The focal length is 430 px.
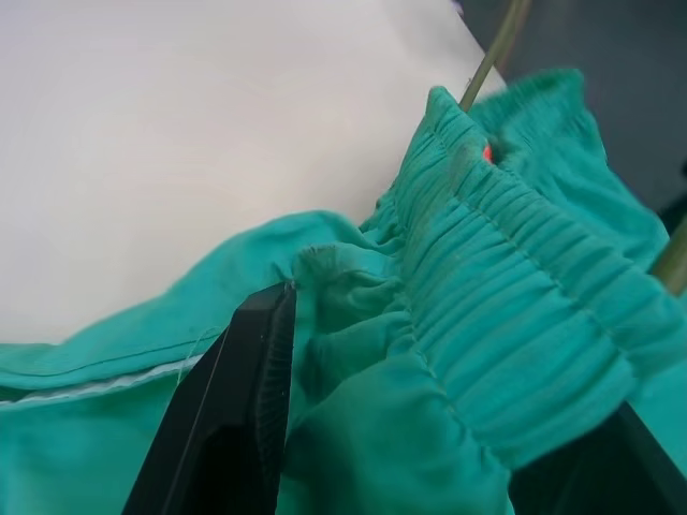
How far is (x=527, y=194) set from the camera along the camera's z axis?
72 millimetres

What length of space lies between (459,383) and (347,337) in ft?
0.100

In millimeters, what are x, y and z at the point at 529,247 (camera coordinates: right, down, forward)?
(29, -2, 67)

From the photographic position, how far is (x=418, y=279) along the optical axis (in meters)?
0.078

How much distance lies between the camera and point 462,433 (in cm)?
5.7

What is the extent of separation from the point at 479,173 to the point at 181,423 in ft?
0.222

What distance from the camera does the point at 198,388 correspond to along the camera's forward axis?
6.6 centimetres

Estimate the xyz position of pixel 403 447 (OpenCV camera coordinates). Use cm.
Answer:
(0.8, 2.7, 6.0)

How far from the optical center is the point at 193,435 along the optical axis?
59 millimetres

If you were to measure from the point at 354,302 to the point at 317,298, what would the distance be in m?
0.018

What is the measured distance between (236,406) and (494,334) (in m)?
0.039

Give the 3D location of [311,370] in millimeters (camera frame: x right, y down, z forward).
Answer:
(-8, 25, 97)

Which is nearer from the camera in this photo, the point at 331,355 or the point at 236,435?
the point at 236,435

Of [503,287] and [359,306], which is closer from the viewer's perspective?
[503,287]

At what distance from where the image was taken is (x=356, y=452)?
65 millimetres

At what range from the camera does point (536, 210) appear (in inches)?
2.72

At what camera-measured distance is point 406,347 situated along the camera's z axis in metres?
0.069

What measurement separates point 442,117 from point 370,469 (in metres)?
0.107

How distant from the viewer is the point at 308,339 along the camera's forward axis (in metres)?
0.104

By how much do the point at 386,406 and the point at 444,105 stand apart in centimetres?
10.5
